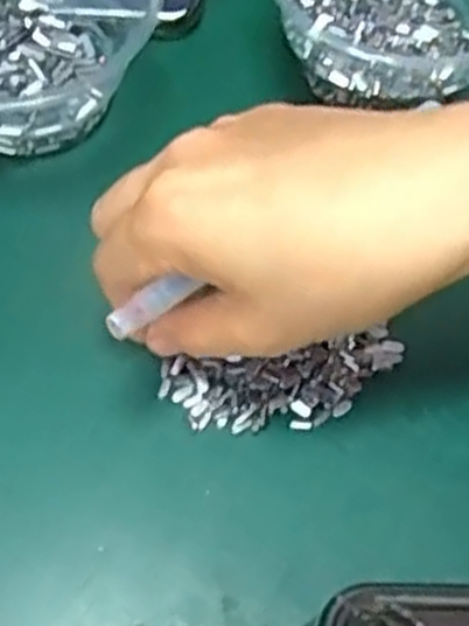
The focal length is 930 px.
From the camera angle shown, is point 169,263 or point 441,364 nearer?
point 169,263

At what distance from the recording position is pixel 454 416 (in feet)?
1.11

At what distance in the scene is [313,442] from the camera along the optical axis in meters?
0.33

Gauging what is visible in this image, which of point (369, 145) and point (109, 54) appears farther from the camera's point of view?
point (109, 54)

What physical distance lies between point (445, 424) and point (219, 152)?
13.3 centimetres

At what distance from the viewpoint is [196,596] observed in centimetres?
29.4

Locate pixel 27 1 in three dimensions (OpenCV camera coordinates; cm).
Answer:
(-8.7, -13.1, 39.2)

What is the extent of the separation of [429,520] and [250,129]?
145 millimetres

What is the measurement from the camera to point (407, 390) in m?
0.34

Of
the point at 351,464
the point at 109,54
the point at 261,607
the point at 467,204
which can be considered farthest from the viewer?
the point at 109,54

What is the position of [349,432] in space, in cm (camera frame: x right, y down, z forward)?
(4.0, 4.2, 32.9)

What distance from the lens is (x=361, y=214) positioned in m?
0.25

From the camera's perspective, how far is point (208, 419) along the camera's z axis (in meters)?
0.32

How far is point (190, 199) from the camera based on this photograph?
0.26 m

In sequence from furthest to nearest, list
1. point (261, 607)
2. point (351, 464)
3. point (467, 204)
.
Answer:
point (351, 464), point (261, 607), point (467, 204)

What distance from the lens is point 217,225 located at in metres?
0.26

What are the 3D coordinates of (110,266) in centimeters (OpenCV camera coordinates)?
(-4.0, -1.5, 29.6)

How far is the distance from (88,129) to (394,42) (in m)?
0.13

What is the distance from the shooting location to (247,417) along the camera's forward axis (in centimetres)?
32.6

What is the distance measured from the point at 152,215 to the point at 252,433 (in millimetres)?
97

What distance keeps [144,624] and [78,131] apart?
0.20 m

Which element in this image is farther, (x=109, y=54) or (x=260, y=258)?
(x=109, y=54)

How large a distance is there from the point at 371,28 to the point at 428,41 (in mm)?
24
